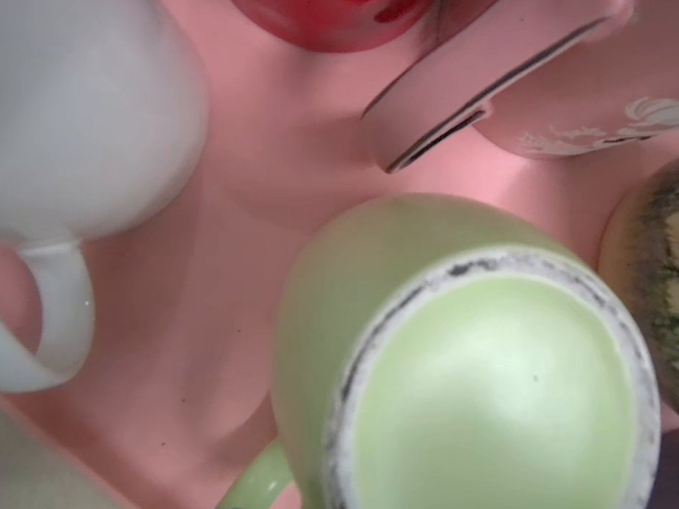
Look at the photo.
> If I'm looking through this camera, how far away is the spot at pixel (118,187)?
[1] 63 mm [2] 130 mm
[2] 130 mm
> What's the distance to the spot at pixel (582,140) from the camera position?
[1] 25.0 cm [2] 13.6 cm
[2] 13.6 cm
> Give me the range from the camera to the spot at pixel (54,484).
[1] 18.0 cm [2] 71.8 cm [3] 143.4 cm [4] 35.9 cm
[1] 18.0 cm
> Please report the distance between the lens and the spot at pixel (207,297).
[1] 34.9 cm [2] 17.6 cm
[2] 17.6 cm
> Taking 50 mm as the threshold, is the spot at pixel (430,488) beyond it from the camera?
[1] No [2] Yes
[2] Yes
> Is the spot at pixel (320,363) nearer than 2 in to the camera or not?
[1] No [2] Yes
[1] No
